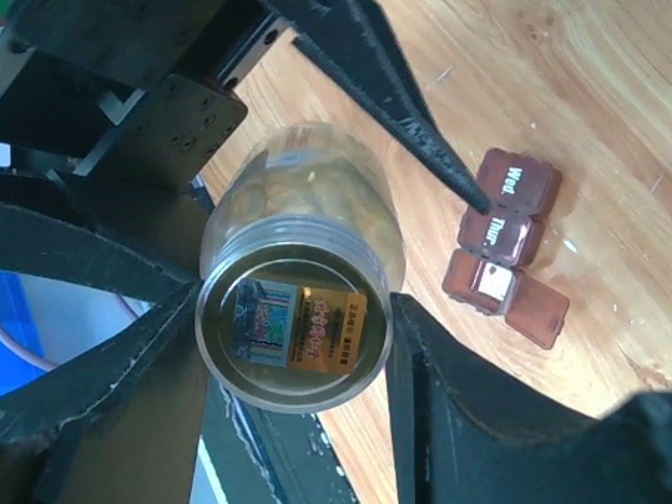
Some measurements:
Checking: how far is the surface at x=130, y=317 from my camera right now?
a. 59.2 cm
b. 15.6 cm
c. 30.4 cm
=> a.
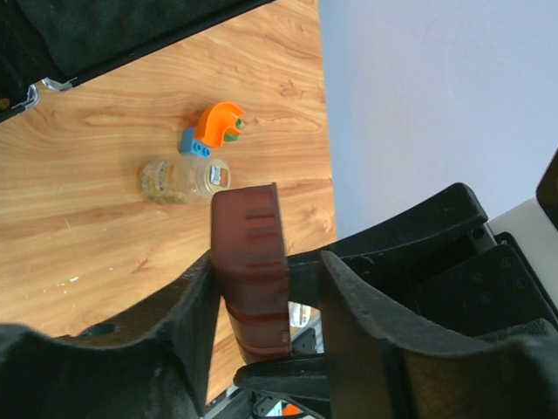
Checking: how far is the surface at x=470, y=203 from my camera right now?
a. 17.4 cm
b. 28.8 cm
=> a.
